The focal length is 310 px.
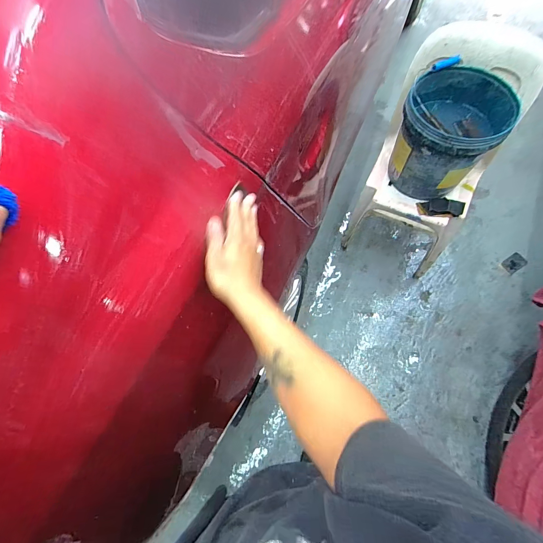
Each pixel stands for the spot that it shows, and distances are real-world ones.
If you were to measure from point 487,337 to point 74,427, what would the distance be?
60.44 inches

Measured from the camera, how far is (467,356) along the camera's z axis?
1.302 metres

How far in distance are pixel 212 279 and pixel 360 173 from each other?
1.566 meters

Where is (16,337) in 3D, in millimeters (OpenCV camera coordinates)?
(-264, 68, 317)

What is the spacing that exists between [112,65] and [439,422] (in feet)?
4.868

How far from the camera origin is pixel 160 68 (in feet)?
1.265

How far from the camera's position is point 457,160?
0.965 m

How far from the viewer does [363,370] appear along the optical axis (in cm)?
130.6

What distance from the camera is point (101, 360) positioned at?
1.217 feet

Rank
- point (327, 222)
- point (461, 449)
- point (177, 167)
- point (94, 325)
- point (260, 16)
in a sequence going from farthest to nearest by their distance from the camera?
point (327, 222), point (461, 449), point (260, 16), point (177, 167), point (94, 325)

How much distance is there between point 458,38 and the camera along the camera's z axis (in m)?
1.010

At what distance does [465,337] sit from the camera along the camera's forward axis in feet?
4.365

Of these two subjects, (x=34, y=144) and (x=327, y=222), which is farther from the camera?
(x=327, y=222)

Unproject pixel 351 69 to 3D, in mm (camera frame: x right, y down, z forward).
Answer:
(266, -673, 1022)

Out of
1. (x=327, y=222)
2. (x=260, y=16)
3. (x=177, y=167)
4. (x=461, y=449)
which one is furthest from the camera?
(x=327, y=222)

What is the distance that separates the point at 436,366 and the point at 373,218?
31.72 inches

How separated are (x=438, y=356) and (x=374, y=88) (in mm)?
1169

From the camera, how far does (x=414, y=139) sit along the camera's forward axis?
0.991 m

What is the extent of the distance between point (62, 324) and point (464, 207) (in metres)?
1.281

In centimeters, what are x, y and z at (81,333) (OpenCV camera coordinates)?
(-22.1, 7.2, 35.6)

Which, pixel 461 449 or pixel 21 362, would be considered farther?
pixel 461 449

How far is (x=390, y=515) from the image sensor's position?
20.5 cm
